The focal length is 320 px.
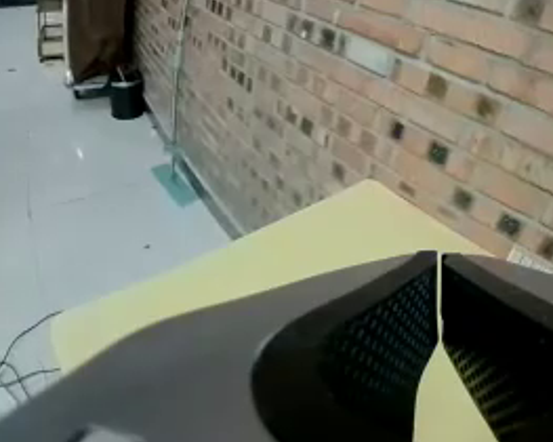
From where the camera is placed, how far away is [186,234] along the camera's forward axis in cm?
163.8

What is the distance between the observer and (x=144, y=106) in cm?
236.2

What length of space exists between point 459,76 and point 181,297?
0.530m

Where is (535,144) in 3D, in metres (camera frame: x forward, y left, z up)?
(0.359, -0.377, 0.093)

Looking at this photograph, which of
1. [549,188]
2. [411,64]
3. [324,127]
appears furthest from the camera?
[324,127]

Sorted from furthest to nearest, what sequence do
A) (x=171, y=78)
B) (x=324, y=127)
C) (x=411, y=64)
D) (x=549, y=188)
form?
(x=171, y=78), (x=324, y=127), (x=411, y=64), (x=549, y=188)

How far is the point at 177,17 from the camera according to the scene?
139.9cm

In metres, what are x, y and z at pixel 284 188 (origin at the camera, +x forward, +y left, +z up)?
(1.030, -0.024, 0.098)

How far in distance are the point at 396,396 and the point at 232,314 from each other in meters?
0.058

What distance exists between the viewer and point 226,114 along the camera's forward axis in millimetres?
1209

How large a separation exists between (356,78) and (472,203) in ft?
1.159

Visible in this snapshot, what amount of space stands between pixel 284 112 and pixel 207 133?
637 millimetres

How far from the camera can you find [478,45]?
364 millimetres

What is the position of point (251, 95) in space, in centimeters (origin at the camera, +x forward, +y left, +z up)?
(100.8, 9.8, 38.2)

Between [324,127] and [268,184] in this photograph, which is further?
[268,184]

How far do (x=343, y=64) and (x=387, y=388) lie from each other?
0.662m

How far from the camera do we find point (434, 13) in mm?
403

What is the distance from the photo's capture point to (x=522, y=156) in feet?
1.267

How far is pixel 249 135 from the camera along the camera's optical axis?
1108 mm

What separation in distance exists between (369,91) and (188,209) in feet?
4.301

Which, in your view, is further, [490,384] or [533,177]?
[533,177]

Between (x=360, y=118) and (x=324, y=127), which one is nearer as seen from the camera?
(x=360, y=118)

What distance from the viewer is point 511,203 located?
438mm
